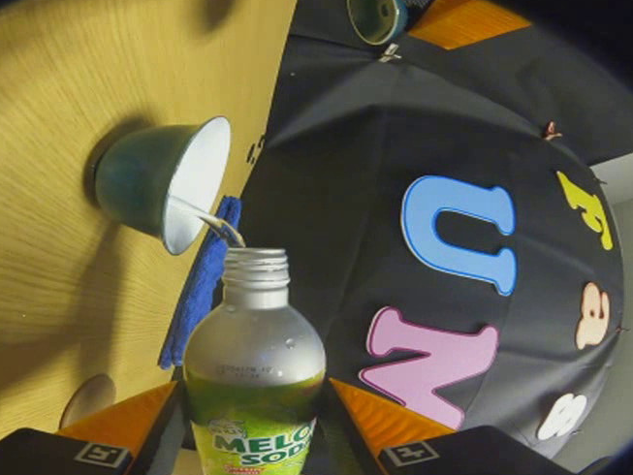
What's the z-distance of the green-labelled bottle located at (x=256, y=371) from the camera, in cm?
I'd say 9.6 centimetres.
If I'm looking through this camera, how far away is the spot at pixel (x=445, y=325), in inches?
Approximately 20.2 inches.
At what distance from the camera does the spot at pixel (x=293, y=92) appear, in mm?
Roughly 684 millimetres.
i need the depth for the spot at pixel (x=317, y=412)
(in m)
Around 0.116 metres.
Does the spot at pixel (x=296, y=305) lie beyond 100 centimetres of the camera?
no
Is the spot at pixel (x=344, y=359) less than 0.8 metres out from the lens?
yes
